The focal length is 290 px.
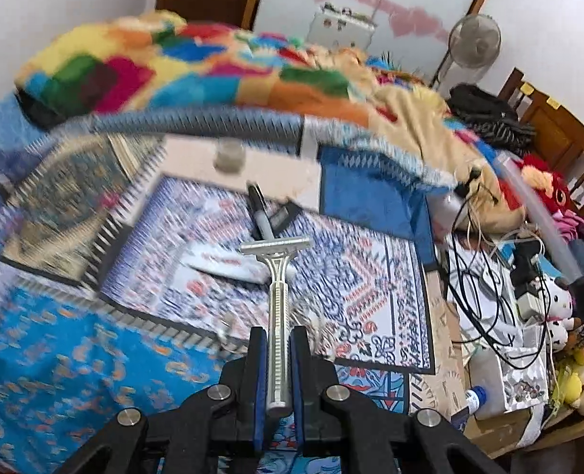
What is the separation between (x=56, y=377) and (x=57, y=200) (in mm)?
199

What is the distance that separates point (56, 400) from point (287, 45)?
3.353 feet

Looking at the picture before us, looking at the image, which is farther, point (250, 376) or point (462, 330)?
point (462, 330)

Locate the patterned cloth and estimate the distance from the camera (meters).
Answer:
(351,279), 0.286 meters

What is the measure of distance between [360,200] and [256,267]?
18.4 centimetres

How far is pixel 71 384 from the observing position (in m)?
0.153

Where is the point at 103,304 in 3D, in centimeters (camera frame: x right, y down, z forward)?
(-15.4, 5.3, 19.9)

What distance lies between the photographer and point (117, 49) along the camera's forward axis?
17.89 inches

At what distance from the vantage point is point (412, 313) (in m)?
0.279

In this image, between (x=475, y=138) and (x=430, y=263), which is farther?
(x=475, y=138)

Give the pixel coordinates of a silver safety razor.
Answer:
(276, 283)

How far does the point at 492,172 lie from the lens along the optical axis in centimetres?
60.2

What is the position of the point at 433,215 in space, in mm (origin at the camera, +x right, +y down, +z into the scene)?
(238, -40, 452)

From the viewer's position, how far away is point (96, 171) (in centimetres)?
29.2

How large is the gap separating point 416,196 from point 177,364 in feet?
1.255

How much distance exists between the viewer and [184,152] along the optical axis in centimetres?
34.3

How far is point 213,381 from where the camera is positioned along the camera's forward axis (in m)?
0.191

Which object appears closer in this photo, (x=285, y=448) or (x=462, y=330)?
(x=285, y=448)

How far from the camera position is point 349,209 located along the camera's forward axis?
13.92 inches
